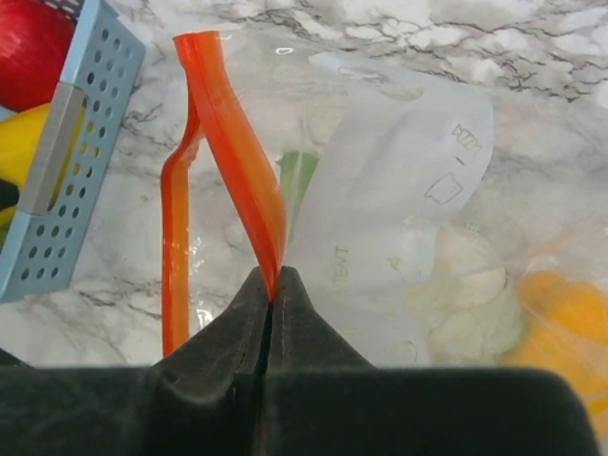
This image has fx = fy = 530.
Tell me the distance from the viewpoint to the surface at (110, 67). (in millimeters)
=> About 344mm.
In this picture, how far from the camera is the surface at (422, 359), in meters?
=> Its depth is about 0.313m.
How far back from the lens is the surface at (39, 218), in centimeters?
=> Somewhere near 31.3cm.
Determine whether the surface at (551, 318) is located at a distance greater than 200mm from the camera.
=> Yes.
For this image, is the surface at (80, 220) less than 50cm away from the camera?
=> Yes.
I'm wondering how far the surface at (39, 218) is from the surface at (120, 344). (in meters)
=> Approximately 0.111m.
